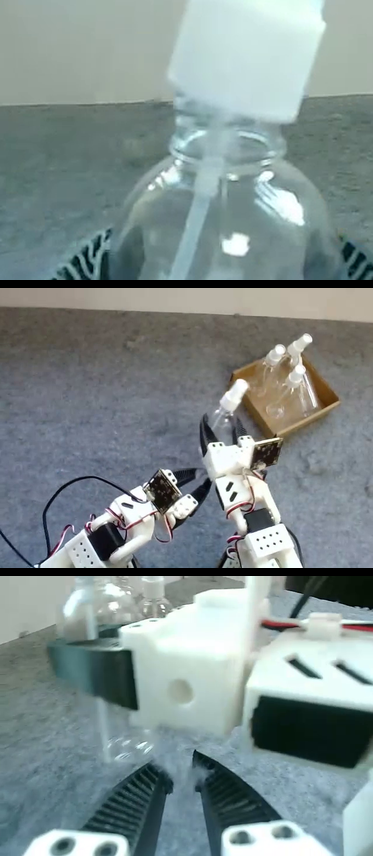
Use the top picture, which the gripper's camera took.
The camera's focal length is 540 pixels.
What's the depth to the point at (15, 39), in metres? 0.535
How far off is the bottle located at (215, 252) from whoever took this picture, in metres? 0.090
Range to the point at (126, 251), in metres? 0.099
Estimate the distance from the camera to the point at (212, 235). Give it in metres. 0.090
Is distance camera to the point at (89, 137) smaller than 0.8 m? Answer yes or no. Yes.
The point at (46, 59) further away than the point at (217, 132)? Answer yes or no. Yes.
